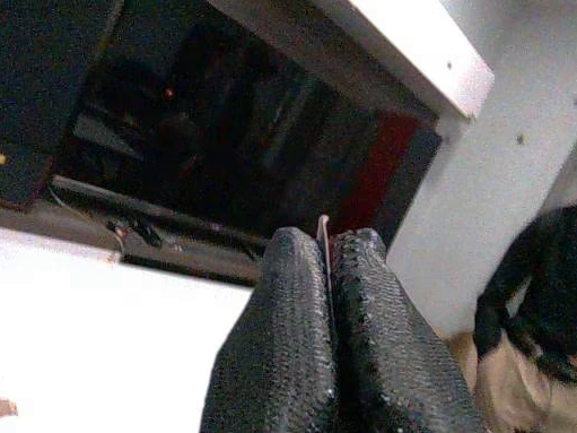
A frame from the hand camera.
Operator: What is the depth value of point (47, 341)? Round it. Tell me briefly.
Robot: Measured from the camera, point (47, 341) is 47 centimeters away.
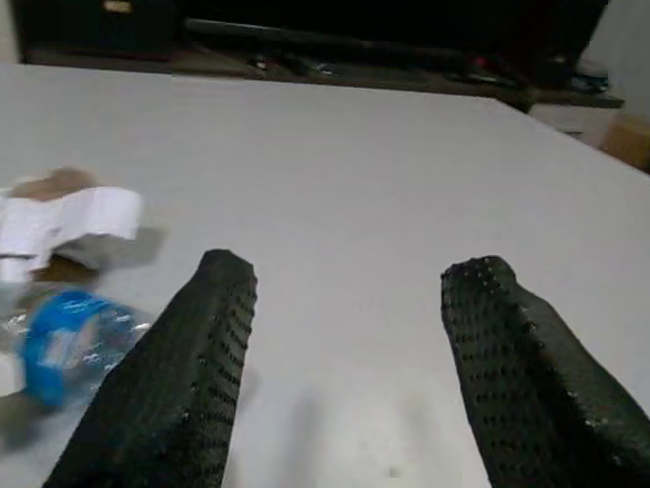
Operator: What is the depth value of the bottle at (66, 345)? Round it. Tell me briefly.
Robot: Measured from the camera, the bottle at (66, 345) is 19 centimeters away.
